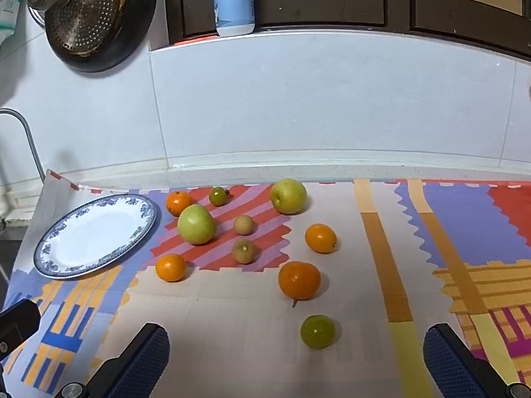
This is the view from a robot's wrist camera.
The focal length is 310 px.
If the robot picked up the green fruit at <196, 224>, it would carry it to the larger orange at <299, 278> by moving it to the right in the frame.
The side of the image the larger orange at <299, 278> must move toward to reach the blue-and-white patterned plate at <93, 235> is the left.
